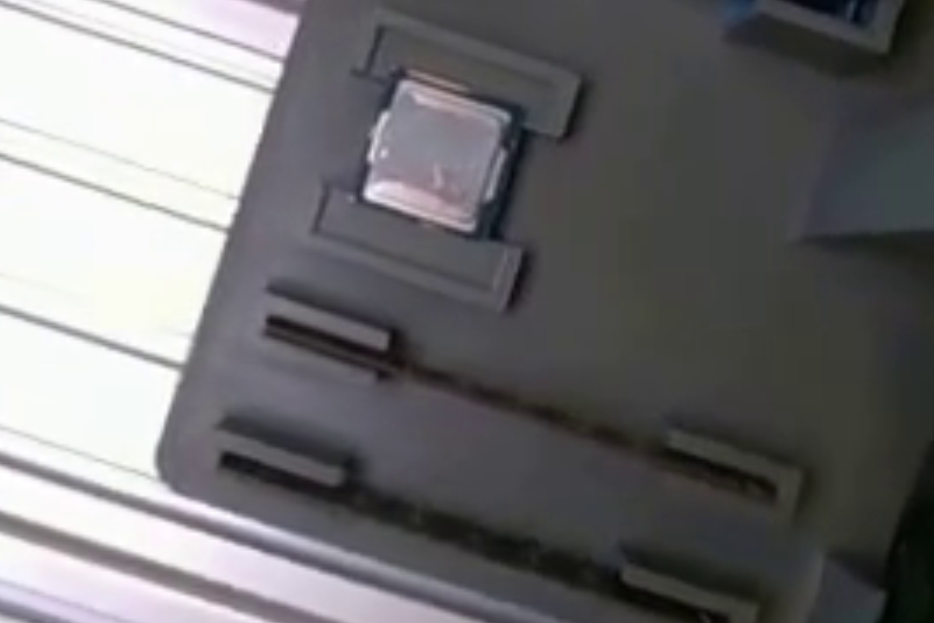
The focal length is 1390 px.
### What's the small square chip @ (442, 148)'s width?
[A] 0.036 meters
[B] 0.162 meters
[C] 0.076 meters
A

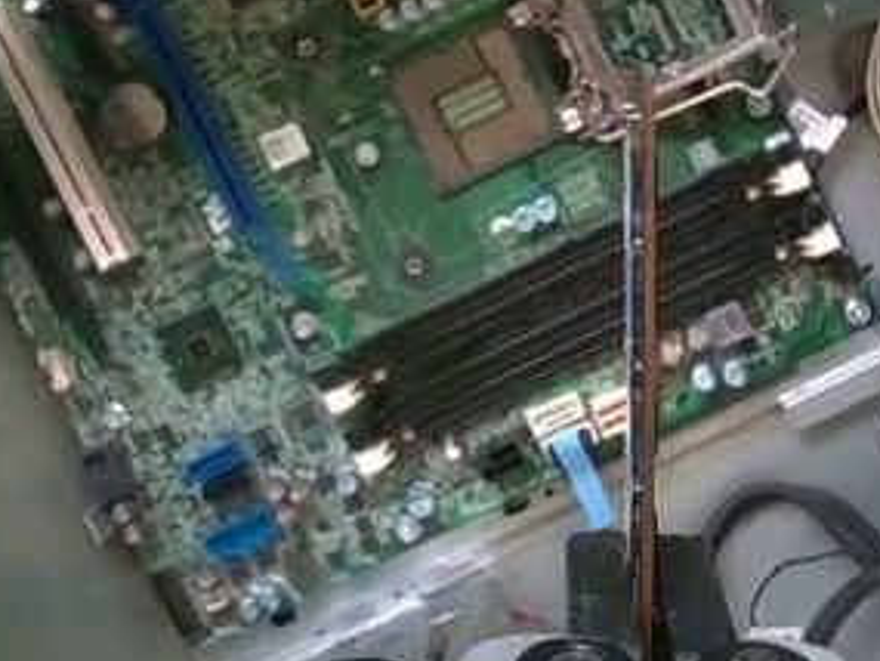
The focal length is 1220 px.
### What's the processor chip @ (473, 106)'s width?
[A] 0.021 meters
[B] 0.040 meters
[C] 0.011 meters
B

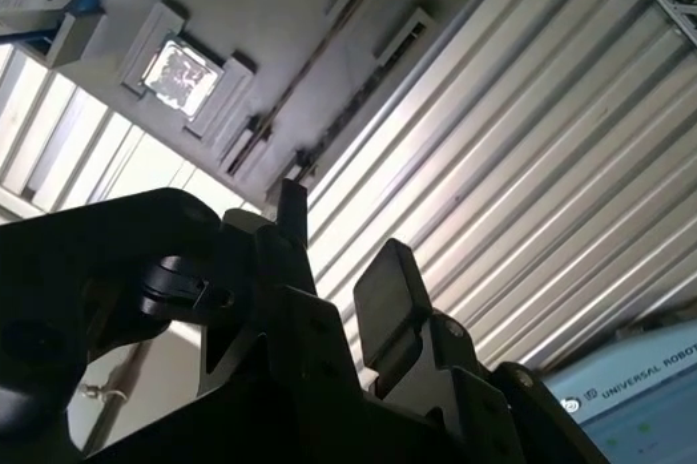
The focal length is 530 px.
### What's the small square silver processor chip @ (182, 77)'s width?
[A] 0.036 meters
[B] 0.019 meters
A

